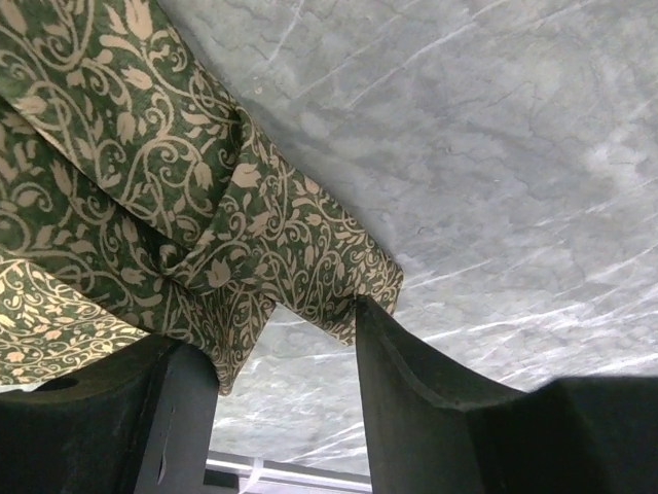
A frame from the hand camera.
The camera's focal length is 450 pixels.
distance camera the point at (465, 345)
21.8 cm
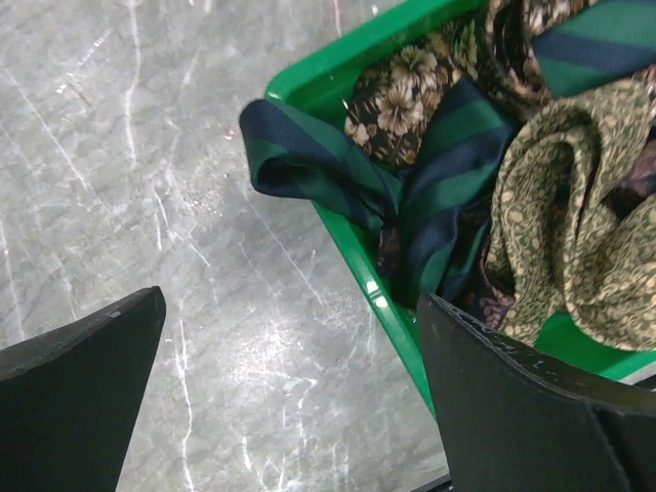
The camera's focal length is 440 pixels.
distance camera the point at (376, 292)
24.1 cm
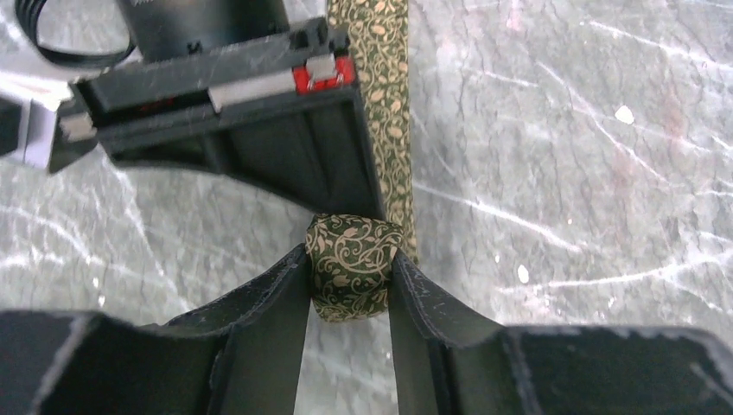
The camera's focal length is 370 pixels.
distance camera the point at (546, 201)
20.1 cm
